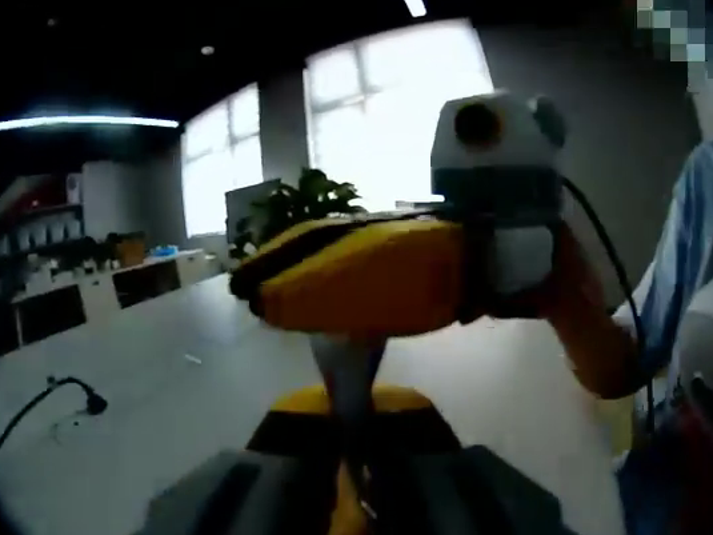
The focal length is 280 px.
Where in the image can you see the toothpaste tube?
[348, 372]

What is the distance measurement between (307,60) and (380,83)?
0.91 m

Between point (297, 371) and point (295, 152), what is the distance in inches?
101.69

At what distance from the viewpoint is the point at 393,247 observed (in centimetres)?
5.8

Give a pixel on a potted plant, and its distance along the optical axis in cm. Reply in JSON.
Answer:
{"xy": [305, 196], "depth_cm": 75.8}

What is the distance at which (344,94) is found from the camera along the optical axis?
2.28 meters

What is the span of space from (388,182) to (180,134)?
3391 mm

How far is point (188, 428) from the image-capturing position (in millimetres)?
240

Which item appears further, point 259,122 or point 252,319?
point 259,122

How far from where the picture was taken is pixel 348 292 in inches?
2.22

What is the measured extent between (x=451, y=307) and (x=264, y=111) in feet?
10.62

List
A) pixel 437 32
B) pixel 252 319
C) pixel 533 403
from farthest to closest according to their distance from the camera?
pixel 437 32 > pixel 252 319 > pixel 533 403

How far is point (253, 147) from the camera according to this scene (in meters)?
2.79

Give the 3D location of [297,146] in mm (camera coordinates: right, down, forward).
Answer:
(-578, -1193, 2533)

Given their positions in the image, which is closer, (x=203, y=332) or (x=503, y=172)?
(x=503, y=172)

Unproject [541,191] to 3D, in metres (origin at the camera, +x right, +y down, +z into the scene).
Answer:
(0.093, -0.037, 0.114)

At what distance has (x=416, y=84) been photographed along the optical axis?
2007 millimetres

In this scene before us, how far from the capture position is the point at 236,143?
9.465ft

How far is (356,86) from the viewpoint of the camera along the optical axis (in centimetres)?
221.4
